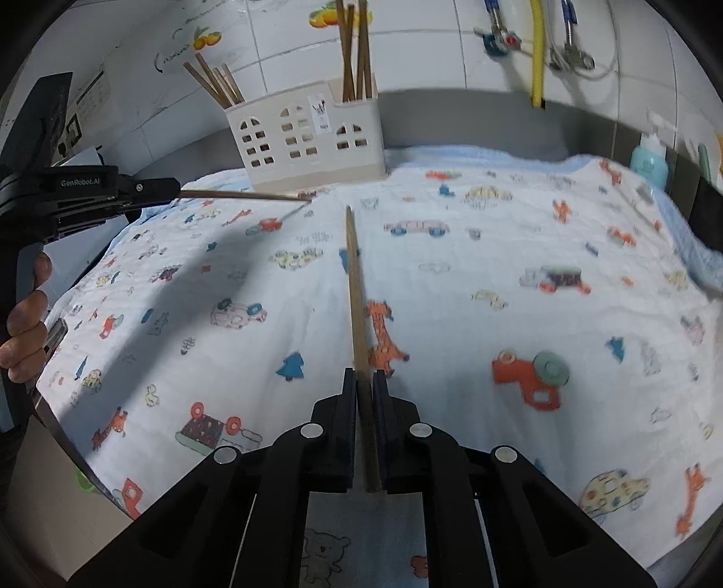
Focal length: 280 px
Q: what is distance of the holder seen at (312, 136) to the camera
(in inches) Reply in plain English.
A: The holder seen at (312, 136) sits 11.3 in from the camera.
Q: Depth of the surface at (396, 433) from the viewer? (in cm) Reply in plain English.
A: The camera sees the surface at (396, 433) at a depth of 7.9 cm.
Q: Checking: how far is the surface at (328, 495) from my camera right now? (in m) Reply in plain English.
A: The surface at (328, 495) sits 0.099 m from the camera.
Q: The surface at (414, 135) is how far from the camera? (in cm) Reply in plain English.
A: Along the camera's viewing axis, the surface at (414, 135) is 37.7 cm out.
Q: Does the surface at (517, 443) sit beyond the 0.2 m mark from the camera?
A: no
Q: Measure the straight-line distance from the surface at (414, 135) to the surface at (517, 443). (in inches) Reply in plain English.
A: The straight-line distance between the surface at (414, 135) and the surface at (517, 443) is 17.1 in.
